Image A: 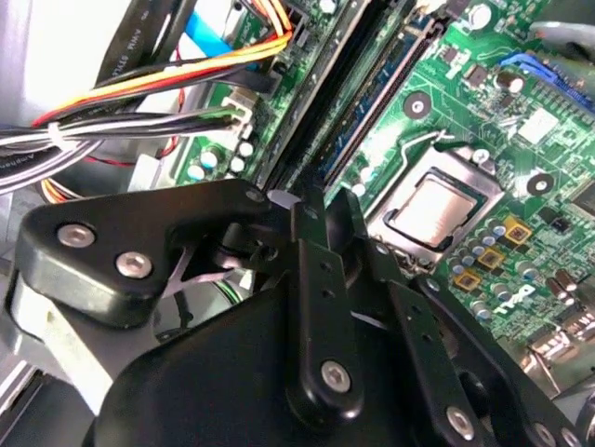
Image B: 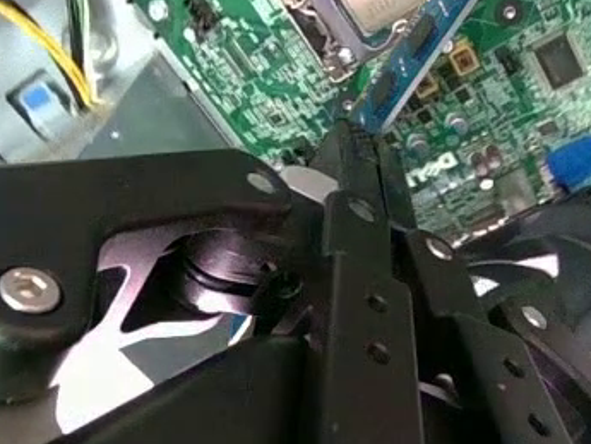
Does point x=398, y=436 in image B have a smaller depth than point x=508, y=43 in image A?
yep
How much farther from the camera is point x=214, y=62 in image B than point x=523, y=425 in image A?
20.3 centimetres
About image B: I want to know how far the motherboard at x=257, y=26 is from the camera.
27.7 centimetres
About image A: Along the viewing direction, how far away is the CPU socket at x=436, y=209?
18.0 centimetres
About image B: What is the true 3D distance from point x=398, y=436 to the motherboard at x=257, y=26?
22.9 centimetres
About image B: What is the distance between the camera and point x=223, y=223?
10.9 centimetres
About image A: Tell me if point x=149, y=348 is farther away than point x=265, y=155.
nope
